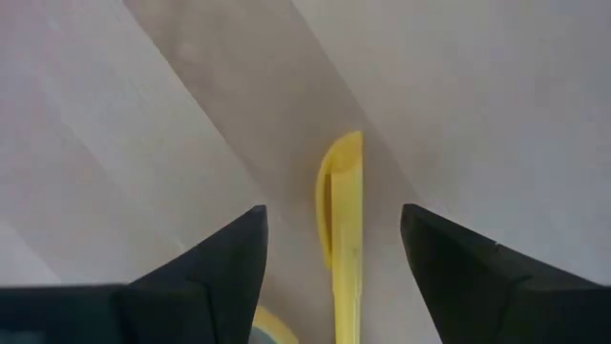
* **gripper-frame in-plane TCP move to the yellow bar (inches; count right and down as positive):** (+0.1, +0.2)
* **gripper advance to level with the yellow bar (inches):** 0.3
